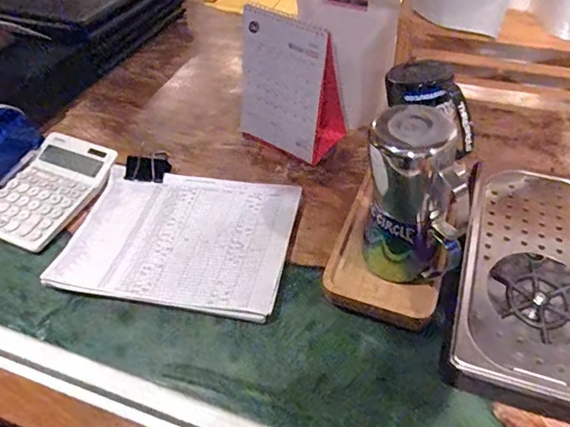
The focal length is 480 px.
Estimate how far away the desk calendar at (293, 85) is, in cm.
72.8
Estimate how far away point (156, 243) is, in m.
0.651
